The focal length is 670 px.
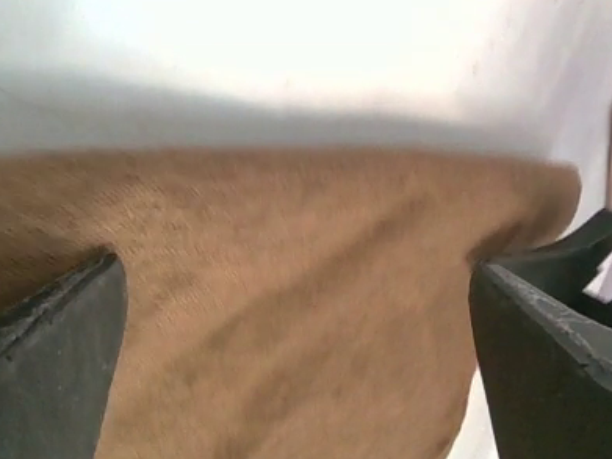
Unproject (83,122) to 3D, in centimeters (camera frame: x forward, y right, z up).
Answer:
(14.5, -4.8, 2.3)

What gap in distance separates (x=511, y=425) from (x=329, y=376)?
0.170 meters

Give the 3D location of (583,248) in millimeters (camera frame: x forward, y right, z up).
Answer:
(382, 157, -10)

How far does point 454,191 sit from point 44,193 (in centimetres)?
20.5

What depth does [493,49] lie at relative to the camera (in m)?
0.303

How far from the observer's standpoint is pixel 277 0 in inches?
7.02

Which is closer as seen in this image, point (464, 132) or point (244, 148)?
point (244, 148)

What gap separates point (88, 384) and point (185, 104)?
2.89 inches

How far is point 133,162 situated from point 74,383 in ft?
0.188

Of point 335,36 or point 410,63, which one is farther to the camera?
point 410,63

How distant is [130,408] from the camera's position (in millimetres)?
190

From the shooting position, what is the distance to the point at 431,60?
10.24 inches

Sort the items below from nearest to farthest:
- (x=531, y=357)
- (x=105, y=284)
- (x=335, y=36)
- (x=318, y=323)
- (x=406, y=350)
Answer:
(x=531, y=357) < (x=105, y=284) < (x=335, y=36) < (x=318, y=323) < (x=406, y=350)

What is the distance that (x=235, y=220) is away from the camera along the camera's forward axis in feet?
0.631

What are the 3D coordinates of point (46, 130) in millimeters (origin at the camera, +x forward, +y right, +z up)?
(138, -54, 21)

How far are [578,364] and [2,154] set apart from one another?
0.111 m

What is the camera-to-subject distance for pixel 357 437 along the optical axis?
0.340 metres

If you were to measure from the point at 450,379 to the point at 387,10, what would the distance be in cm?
27.1

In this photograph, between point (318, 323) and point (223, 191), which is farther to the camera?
point (318, 323)

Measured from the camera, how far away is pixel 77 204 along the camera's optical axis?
5.76 inches

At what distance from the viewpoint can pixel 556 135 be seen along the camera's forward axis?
43.7 centimetres

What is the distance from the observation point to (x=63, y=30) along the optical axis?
133mm

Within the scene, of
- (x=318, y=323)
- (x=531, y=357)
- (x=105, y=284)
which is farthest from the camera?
(x=318, y=323)
